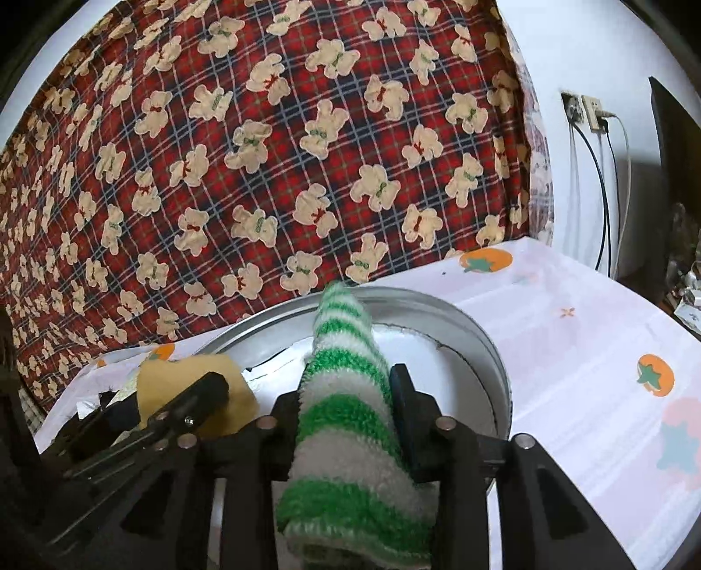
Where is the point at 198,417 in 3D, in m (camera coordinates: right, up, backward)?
(-0.071, -0.053, -0.100)

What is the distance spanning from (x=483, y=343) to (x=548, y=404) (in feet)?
0.287

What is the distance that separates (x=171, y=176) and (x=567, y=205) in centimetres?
73.7

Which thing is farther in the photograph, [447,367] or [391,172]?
[391,172]

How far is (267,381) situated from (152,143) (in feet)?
1.257

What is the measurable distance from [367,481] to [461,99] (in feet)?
1.564

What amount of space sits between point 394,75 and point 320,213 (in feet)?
0.798

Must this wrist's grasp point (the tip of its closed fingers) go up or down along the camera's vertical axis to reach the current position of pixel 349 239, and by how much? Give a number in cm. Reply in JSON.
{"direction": "up", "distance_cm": 13.2}

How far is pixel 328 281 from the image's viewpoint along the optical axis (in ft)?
1.423

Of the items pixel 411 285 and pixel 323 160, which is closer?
pixel 323 160

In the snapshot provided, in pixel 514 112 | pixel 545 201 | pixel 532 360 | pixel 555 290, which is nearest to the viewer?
pixel 532 360

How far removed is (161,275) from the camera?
1.194 feet

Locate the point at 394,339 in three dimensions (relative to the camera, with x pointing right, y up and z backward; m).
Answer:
(0.040, -0.037, -0.263)

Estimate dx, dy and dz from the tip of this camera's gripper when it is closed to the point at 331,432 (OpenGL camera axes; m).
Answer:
(-0.008, -0.004, 0.052)

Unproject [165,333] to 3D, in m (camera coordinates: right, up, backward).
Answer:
(-0.362, -0.059, -0.426)

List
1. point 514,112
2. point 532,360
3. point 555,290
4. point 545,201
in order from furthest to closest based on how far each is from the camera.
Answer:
point 545,201 > point 514,112 > point 555,290 > point 532,360

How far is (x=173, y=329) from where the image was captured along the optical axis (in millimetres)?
426

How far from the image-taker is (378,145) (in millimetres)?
337

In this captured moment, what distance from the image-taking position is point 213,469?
0.065 metres

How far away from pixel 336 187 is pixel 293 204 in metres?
0.066

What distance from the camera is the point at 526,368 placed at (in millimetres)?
199

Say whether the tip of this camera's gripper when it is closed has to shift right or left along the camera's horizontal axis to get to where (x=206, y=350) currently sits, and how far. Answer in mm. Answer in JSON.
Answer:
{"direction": "left", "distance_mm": 152}

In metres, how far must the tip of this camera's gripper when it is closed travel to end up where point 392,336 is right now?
0.143

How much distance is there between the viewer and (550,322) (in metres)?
0.232

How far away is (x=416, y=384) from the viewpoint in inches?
8.40

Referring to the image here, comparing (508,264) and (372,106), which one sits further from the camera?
(508,264)

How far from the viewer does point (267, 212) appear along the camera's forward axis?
360mm
